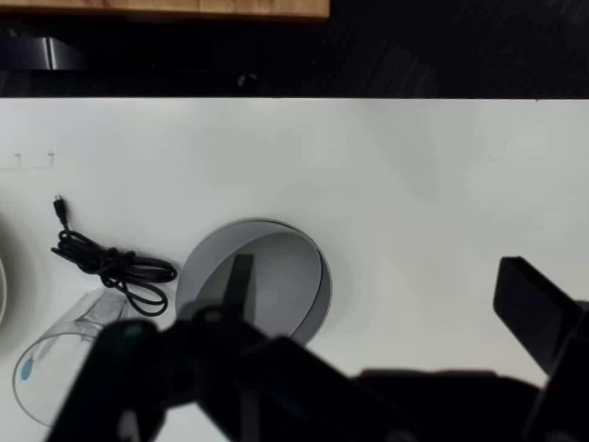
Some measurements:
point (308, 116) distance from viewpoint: 526 mm.
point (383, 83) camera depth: 1346 mm.
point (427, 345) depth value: 623 mm.
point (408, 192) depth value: 568 mm.
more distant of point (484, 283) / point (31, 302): Point (484, 283).
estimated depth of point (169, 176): 515 mm.
